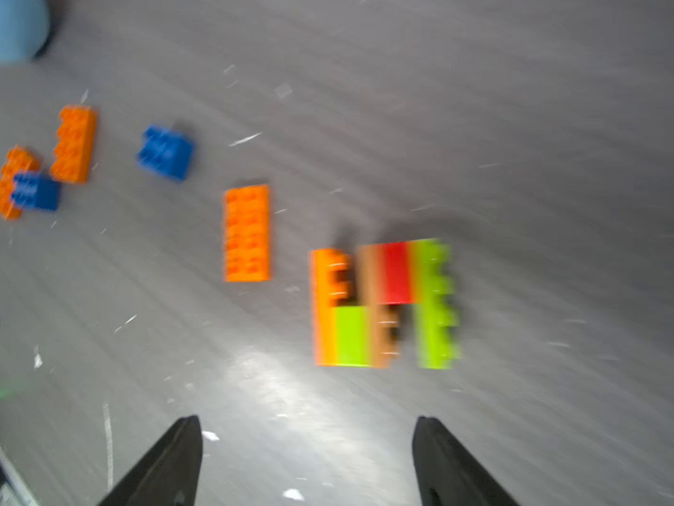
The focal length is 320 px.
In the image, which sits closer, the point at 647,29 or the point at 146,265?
the point at 647,29

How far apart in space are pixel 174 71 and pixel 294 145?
13.4 centimetres

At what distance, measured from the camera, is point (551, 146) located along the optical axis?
18.6cm

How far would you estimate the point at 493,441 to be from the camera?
188 millimetres

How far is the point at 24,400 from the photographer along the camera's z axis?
302mm

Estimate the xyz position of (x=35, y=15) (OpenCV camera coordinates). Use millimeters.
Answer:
(-280, -205, 273)

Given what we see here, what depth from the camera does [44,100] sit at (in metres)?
0.31

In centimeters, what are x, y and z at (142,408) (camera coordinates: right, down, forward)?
(-16.6, 12.3, 26.0)

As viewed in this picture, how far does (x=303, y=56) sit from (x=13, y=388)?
41.5 centimetres

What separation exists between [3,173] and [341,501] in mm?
434

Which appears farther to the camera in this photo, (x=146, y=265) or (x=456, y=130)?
(x=146, y=265)

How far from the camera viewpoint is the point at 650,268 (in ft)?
0.57

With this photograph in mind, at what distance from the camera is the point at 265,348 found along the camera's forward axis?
0.23 metres

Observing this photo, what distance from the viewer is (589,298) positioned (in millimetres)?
179

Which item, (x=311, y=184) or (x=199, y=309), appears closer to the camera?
(x=311, y=184)

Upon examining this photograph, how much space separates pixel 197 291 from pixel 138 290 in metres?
0.06

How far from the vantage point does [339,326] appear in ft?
0.60

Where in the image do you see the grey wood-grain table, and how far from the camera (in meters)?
(564,110), 0.185 meters
